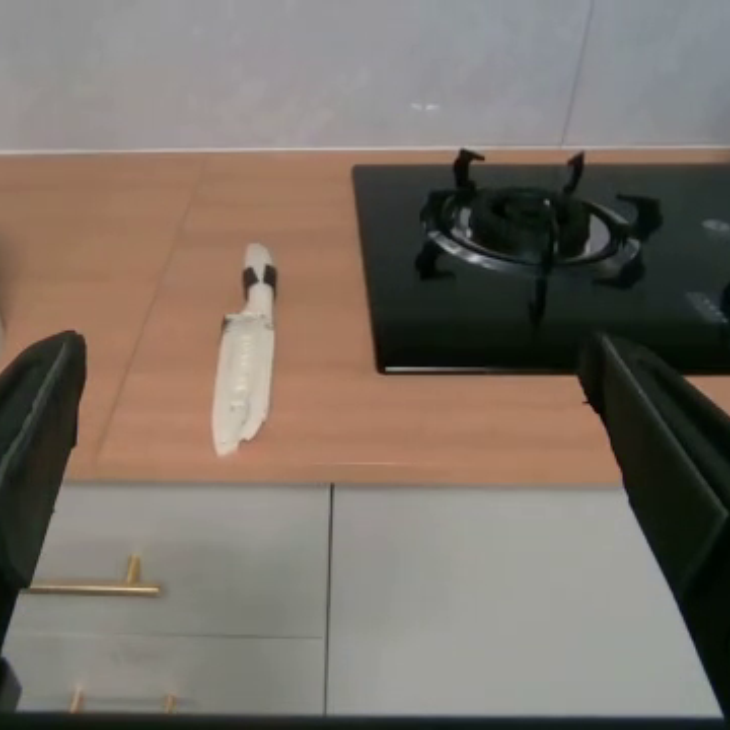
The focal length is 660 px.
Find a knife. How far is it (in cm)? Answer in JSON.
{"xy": [242, 386], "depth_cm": 50.2}
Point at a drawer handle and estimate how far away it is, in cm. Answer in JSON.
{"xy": [130, 587], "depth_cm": 56.4}
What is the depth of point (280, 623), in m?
0.626
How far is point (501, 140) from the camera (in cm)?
90.2
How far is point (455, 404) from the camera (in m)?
0.497
